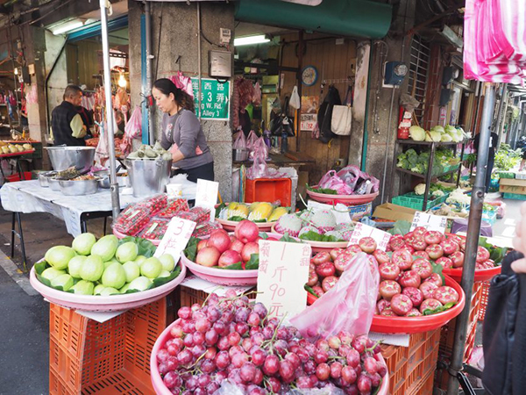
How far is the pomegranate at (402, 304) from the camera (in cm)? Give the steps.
Endpoints: (390, 304), (412, 304)
Real span ≈ 9.8 cm
Span in the image = 412 − 390 = 22 px
Focal length ≈ 390 px
Distance = focal length × real span / span in the image = 390 × 9.8 / 22 = 173.7 cm
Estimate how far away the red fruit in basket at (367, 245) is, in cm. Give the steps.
Endpoints: (358, 244), (376, 244)
Real span ≈ 10.1 cm
Span in the image = 376 − 358 = 18 px
Distance = focal length × real span / span in the image = 390 × 10.1 / 18 = 218.8 cm
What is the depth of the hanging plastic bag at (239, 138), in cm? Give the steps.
Endpoints: (240, 129), (240, 148)
Real span ≈ 29.9 cm
Span in the image = 148 − 129 = 19 px
Distance = focal length × real span / span in the image = 390 × 29.9 / 19 = 613.7 cm
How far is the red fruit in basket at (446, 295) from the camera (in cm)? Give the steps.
Endpoints: (433, 295), (458, 295)
Real span ≈ 11.5 cm
Span in the image = 458 − 433 = 25 px
Distance = focal length × real span / span in the image = 390 × 11.5 / 25 = 179.4 cm
